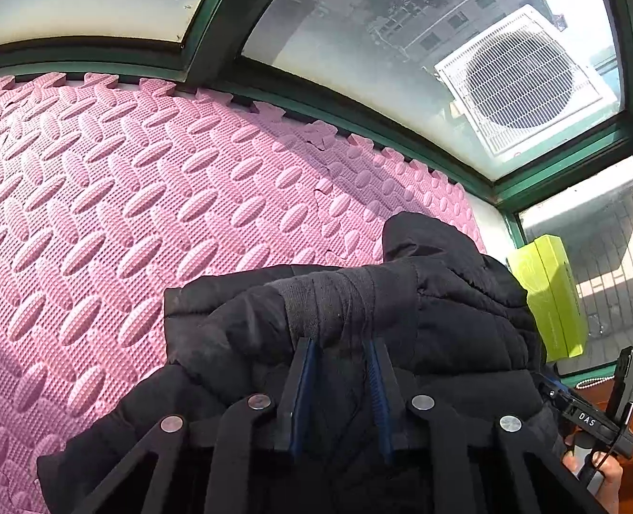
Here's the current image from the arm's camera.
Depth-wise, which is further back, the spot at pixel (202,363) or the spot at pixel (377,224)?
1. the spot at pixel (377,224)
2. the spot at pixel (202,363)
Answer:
1
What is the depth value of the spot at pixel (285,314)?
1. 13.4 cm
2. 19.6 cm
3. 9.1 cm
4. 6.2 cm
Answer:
1
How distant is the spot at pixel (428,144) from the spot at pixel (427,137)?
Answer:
1.2 cm.
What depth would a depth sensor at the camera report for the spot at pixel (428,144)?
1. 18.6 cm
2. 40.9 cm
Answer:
2
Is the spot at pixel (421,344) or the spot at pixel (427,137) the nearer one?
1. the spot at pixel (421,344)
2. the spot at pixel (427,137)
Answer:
1
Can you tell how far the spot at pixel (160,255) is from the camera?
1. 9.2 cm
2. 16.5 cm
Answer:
2
